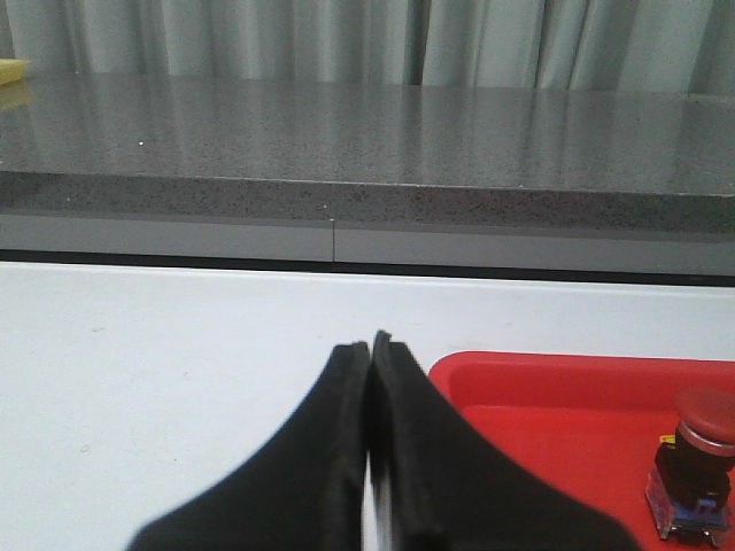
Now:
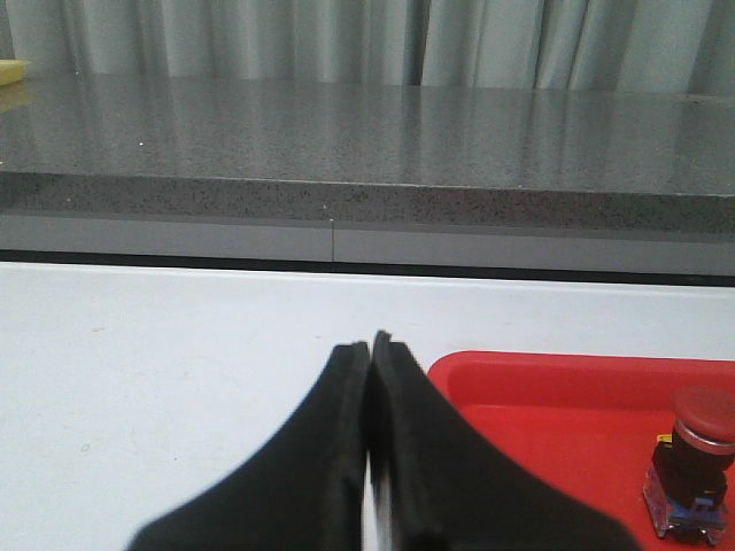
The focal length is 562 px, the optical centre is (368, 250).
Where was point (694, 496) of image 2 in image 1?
[697, 497]
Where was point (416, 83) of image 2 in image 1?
[416, 82]
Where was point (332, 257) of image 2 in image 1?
[333, 257]
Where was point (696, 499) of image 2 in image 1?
[699, 501]
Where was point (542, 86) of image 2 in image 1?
[543, 86]
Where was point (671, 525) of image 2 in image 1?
[674, 526]
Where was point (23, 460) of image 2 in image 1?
[22, 461]
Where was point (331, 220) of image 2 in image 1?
[331, 220]
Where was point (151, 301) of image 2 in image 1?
[150, 301]
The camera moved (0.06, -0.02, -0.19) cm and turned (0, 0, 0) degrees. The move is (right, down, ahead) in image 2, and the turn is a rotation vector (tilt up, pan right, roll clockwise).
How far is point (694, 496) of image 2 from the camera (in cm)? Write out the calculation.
Match in image 1: (697, 497)
Lens distortion: small
Corrected for the turn = (697, 497) rotated by (0, 0, 0) degrees = (697, 497)
Disparity in x = 697 - 694 = 3 px, too small to triangulate
Depth by eye ~ 28.2 cm
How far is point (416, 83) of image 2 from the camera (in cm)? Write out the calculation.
Match in image 1: (416, 82)
Lens distortion: small
Corrected for the turn = (416, 82) rotated by (0, 0, 0) degrees = (416, 82)
Disparity in y = 82 - 83 = -1 px, too small to triangulate
Depth by eye ~ 111.4 cm
